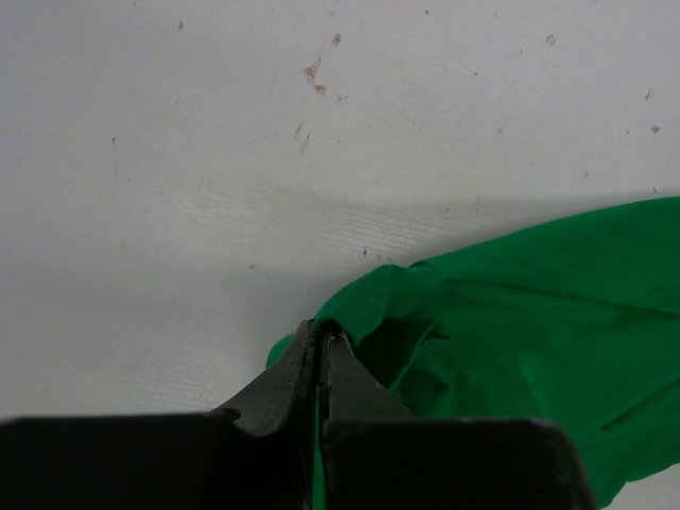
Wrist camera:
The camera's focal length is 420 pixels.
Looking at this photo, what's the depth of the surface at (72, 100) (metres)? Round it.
0.27 m
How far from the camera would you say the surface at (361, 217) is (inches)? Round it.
11 in
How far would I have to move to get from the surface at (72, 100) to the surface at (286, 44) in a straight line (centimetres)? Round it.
15 cm
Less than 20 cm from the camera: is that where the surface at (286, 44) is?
no
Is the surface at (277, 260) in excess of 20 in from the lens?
no
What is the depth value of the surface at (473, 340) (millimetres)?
279 mm
